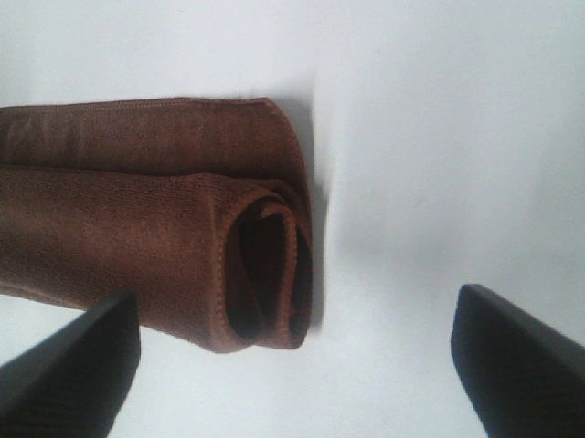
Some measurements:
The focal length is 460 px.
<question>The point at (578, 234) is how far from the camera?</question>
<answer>about 161 mm</answer>
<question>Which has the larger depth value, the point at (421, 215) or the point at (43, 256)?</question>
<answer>the point at (43, 256)</answer>
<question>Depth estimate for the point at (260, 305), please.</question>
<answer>about 188 mm</answer>
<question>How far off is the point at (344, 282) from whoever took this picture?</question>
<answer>about 198 mm</answer>
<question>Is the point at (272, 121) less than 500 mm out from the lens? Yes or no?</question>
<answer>yes</answer>
